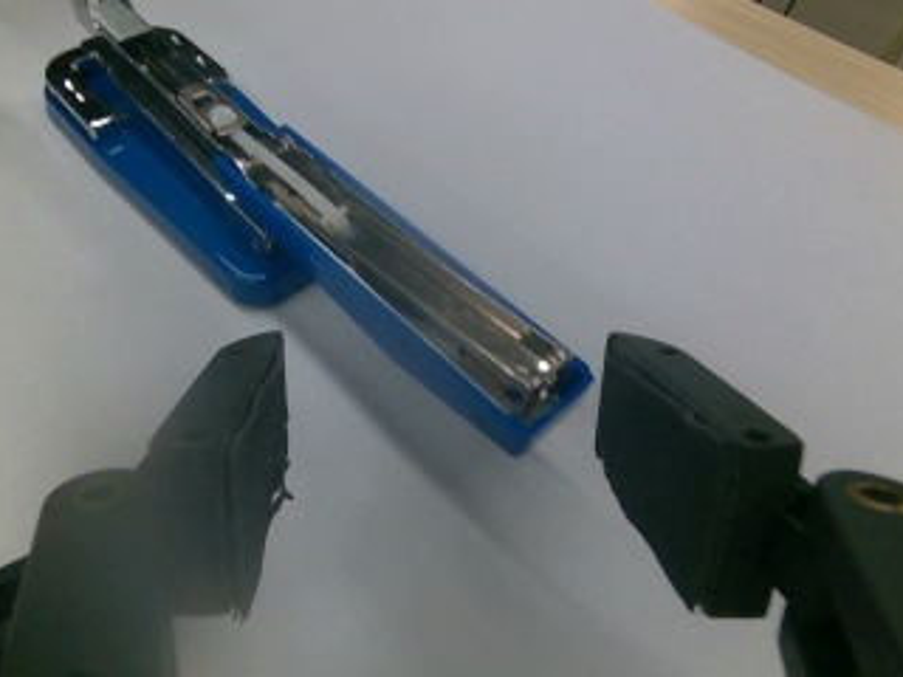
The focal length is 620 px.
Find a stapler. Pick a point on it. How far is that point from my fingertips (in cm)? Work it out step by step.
Where the fingertips would meet: pixel (437, 373), depth: about 11.2 cm
Stapler: pixel (263, 210), depth: about 16.2 cm
Ahead = object depth - fingertip depth = 16.2 - 11.2 = 5.0 cm
Right of the fingertips: about -4.2 cm
Down from the fingertips: about -4.0 cm
Straight-line distance = sqrt(ahead^2 + right^2 + down^2) = sqrt(5.0^2 + (-4.2)^2 + (-4.0)^2) = 7.7 cm
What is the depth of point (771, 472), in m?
0.07
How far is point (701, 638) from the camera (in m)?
0.14
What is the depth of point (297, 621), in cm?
13.1
